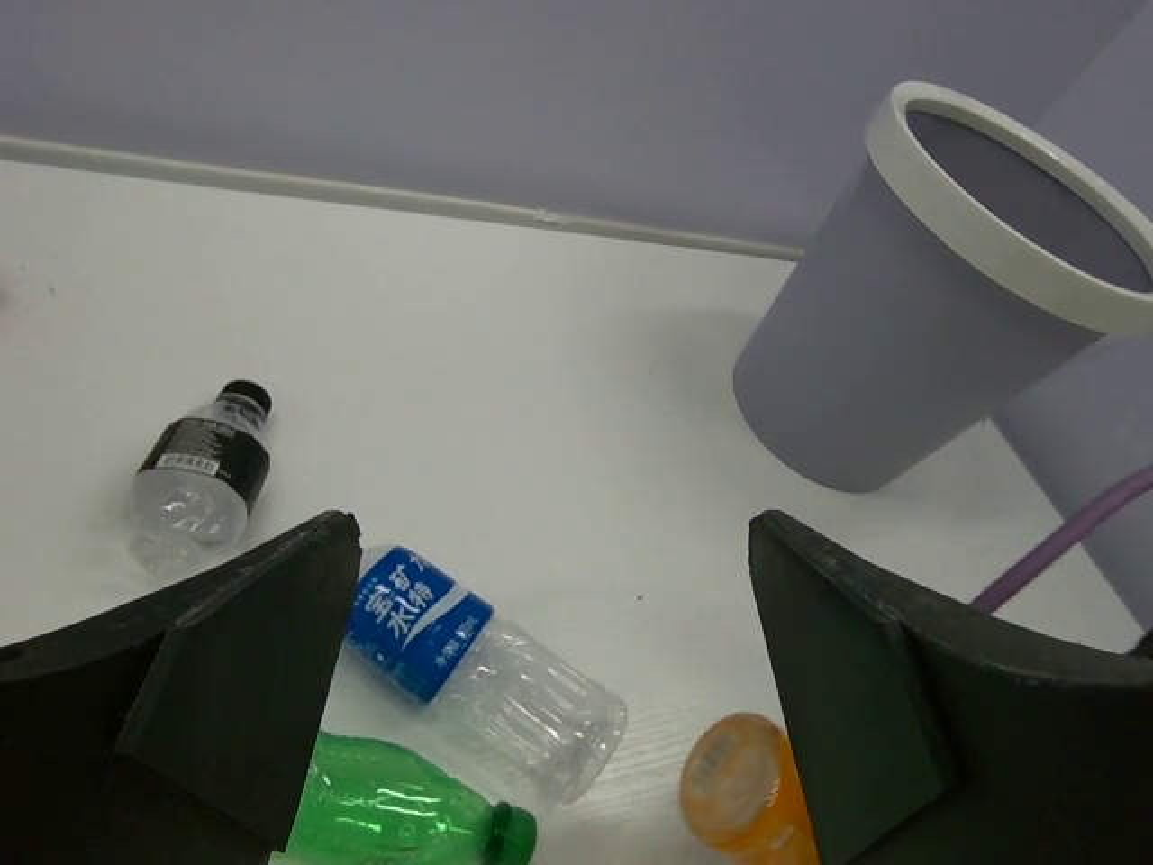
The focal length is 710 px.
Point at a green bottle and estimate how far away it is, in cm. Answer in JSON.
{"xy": [379, 806], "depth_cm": 31.8}
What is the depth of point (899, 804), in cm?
8.0
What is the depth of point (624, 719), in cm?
43.8
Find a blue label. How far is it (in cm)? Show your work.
Pixel: (415, 622)
Opposite edges: (377, 667), (444, 573)
Size in the image = √((444 − 377)² + (667 − 573)²) = 115 px
Physical size ≈ 6.0 cm
Distance = focal length × physical size / size in the image = 710 × 6.0 / 115 = 37.0 cm
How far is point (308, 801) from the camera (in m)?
0.303
